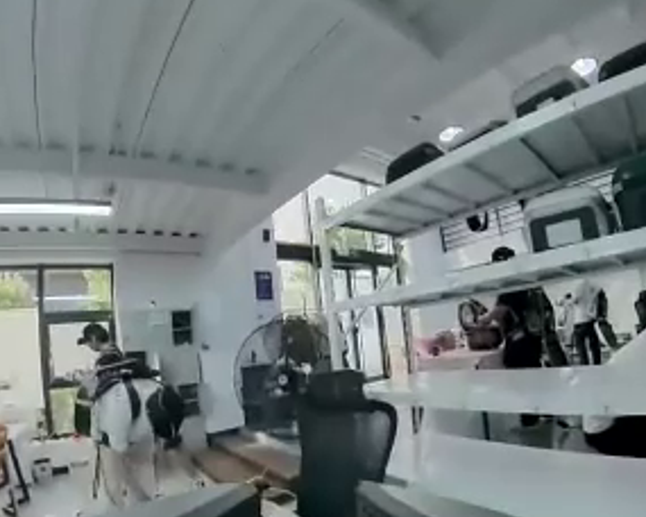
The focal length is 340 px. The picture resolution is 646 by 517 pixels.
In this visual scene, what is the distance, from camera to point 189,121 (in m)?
2.235

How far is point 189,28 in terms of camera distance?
1.523 m

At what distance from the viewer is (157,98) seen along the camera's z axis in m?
1.948

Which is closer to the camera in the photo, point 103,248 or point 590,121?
point 590,121

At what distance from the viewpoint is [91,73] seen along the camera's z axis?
1604 millimetres

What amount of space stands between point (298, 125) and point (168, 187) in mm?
1441

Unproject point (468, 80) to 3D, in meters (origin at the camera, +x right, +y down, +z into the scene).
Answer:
(0.789, -0.994, 1.746)

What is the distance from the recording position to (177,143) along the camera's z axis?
244.6cm

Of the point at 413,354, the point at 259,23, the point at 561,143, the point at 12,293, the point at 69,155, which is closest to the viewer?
the point at 561,143

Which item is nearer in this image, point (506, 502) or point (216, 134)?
point (506, 502)

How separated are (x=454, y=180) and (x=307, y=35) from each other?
1.131 meters

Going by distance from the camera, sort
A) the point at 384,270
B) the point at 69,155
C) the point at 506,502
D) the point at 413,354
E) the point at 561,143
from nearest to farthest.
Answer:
1. the point at 506,502
2. the point at 561,143
3. the point at 413,354
4. the point at 69,155
5. the point at 384,270

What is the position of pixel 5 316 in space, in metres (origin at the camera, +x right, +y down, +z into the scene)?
(-3.702, 0.528, 3.026)

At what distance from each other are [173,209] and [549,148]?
3.502 meters

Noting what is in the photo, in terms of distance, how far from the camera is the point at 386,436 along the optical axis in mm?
1123

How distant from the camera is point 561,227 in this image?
1030 millimetres

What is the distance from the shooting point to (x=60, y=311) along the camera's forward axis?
11.265 ft

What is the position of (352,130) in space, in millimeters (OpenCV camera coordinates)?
(206, -899, 2363)

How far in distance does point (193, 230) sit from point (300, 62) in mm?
2927

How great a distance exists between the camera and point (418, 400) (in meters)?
1.182

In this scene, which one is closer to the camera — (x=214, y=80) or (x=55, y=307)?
(x=214, y=80)

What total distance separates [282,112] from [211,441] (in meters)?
3.660

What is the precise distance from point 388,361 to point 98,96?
6.001 meters
